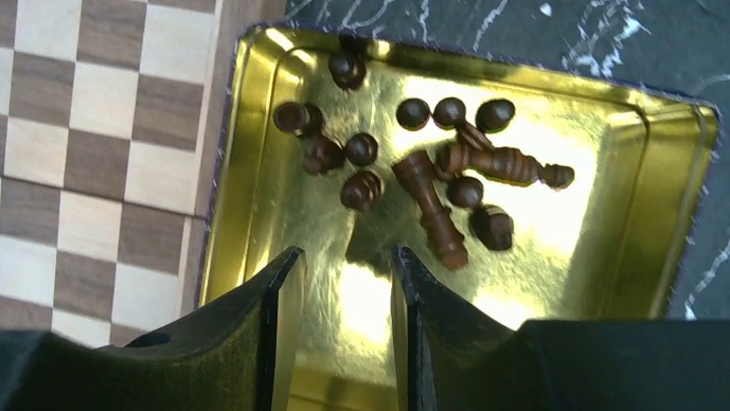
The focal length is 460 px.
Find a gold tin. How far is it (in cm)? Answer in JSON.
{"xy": [587, 267], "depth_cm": 20.8}
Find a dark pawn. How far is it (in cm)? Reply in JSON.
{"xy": [362, 188], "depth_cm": 20.0}
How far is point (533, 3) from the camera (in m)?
0.202
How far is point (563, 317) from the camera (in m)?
0.212
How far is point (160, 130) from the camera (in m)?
0.202
